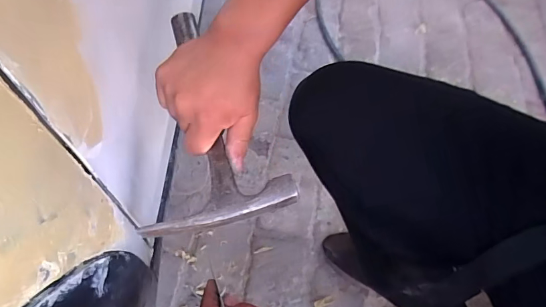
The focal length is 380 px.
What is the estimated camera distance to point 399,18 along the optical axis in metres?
1.24

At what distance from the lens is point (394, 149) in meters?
0.49

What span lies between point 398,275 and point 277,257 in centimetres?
26.1

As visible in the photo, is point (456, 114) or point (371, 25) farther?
point (371, 25)

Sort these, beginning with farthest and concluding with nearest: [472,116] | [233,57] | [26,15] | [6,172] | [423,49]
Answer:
[423,49], [472,116], [233,57], [26,15], [6,172]

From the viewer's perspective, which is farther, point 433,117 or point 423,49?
point 423,49

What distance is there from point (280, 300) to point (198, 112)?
53.2 centimetres

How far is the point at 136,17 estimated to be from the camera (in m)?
1.06

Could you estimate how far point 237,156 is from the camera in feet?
1.22

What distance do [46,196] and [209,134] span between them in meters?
0.18

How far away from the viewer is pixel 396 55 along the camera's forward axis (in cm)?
111.6

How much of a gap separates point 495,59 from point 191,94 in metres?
1.06

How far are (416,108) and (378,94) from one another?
1.97 inches

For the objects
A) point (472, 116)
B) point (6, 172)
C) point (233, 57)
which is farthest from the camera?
point (472, 116)

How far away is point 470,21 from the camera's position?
1208mm

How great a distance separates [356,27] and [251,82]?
94.1cm

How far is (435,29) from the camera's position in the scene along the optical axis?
119.9 cm

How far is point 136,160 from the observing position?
1.478 ft

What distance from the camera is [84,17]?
0.98 meters

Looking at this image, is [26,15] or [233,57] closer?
[26,15]

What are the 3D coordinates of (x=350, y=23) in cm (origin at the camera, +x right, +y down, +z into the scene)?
(24.5, -41.5, 121.2)

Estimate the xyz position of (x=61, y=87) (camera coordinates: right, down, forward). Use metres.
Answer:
(-0.143, -0.045, 0.242)

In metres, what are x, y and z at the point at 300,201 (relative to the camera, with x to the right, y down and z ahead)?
(0.061, 0.109, 0.877)
